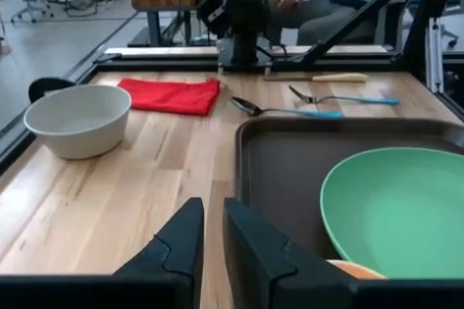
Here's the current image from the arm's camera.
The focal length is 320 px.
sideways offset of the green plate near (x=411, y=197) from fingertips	Right by 265 mm
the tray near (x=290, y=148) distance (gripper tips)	422 mm
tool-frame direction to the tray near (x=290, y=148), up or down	Down
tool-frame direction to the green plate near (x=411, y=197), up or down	Down
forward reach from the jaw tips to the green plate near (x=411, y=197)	254 mm
